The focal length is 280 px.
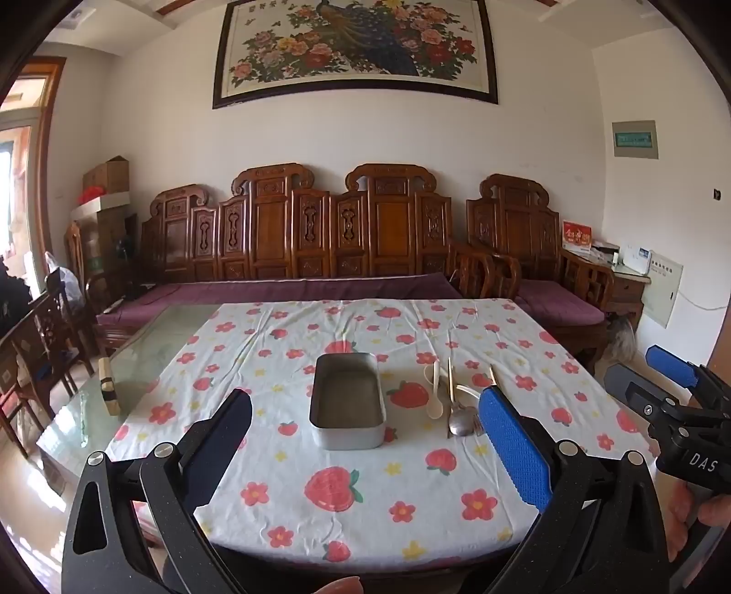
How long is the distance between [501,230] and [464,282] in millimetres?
545

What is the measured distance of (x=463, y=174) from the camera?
1.49 metres

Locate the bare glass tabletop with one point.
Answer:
(137, 361)

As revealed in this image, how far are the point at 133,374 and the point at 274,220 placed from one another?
47.28 inches

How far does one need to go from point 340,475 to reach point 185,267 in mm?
1727

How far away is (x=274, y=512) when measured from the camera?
0.979 feet

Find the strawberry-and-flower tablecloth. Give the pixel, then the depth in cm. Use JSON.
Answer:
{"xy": [366, 498], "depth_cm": 33.0}

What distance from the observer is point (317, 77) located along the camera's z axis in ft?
4.00

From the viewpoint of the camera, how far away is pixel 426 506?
1.028 ft

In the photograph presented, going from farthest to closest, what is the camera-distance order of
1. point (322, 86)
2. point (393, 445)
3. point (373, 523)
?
point (322, 86) > point (393, 445) > point (373, 523)

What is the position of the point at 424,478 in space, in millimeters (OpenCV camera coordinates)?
(89, 248, 358)

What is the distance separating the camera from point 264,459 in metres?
0.39

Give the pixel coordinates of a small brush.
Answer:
[108,386]

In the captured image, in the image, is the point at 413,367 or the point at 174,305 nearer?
the point at 413,367

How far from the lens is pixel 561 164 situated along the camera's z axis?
1404 millimetres

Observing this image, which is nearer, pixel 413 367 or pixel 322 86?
pixel 413 367

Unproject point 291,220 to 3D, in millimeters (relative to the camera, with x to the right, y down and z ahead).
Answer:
(-423, -523, 1515)

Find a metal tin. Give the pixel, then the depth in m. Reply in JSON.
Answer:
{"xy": [347, 407], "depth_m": 0.505}

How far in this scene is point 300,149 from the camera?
56.21 inches

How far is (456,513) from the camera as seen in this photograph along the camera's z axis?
29.7 cm

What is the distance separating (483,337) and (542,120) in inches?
68.04
